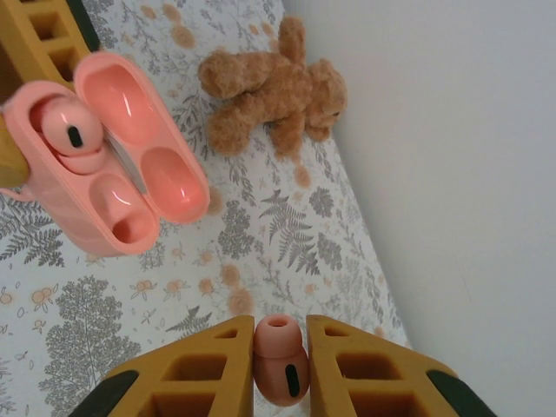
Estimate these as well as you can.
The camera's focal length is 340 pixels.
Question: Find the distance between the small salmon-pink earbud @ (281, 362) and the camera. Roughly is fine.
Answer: 3 in.

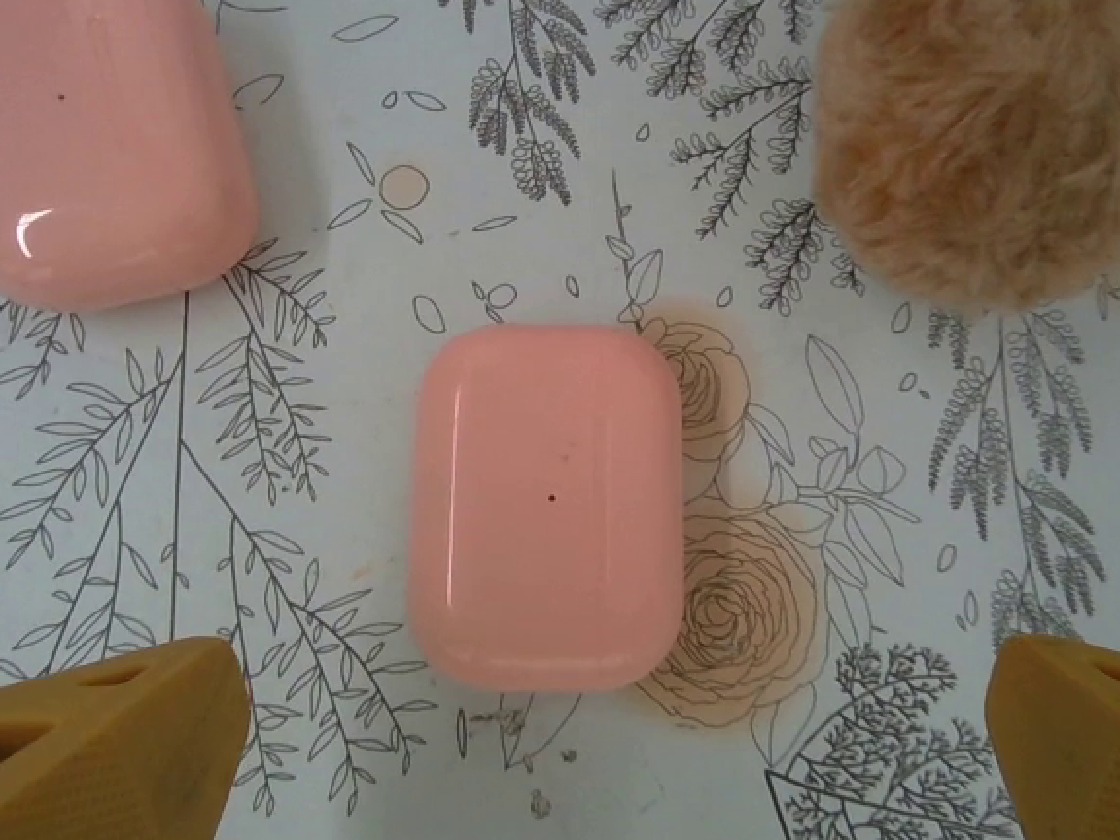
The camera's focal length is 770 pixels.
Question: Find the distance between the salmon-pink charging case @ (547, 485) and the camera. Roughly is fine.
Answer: 5 in.

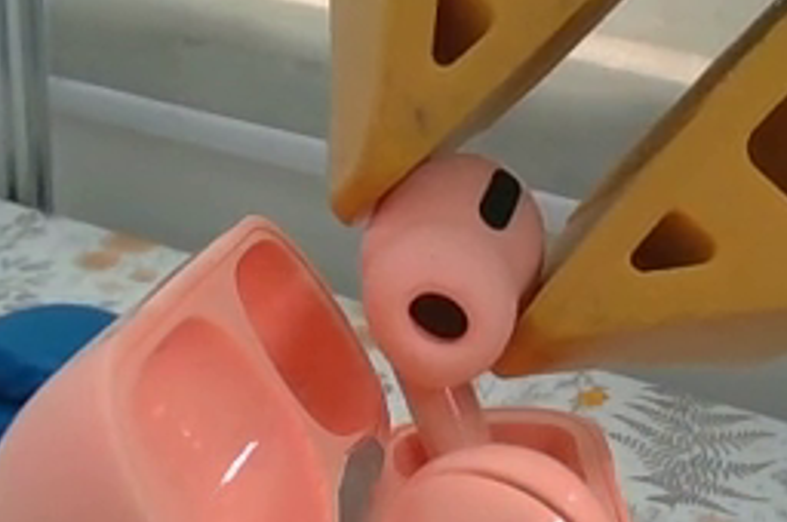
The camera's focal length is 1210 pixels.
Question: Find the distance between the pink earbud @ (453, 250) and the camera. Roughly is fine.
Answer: 4 in.

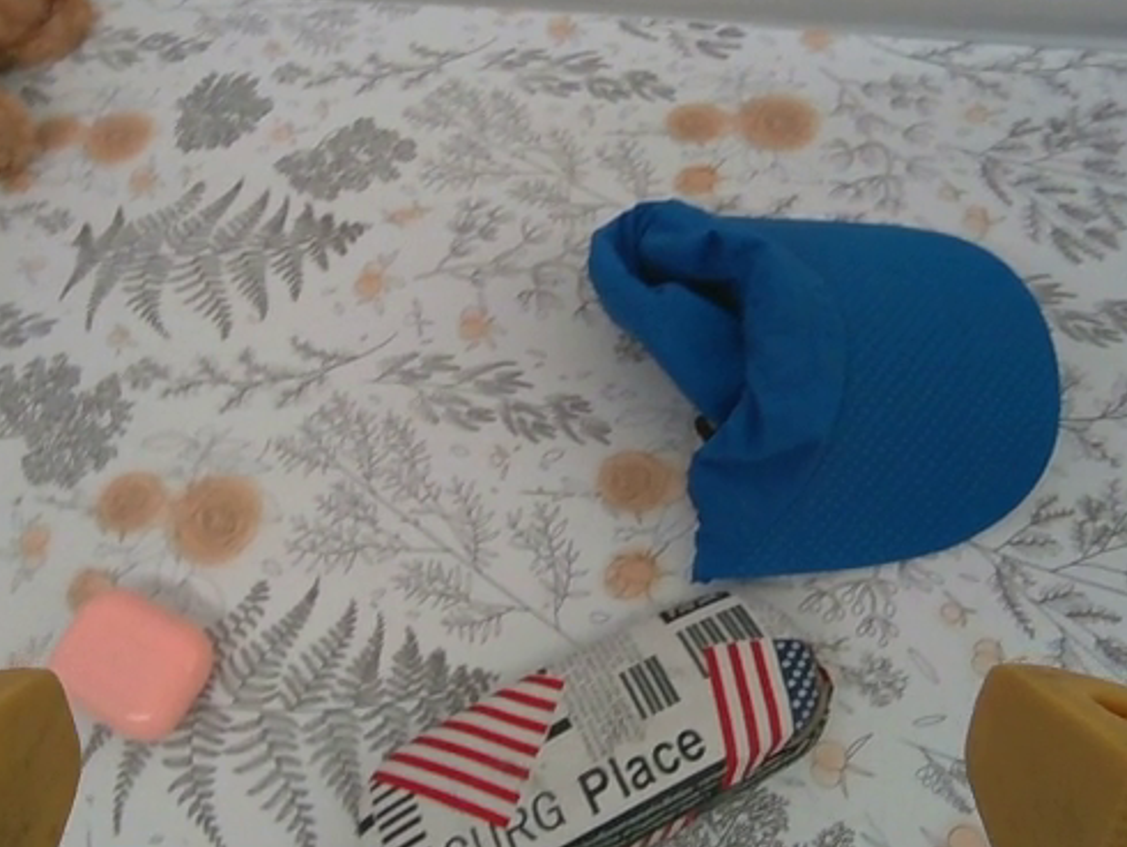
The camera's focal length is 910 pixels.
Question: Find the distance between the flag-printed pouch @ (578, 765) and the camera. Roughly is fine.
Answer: 11 in.

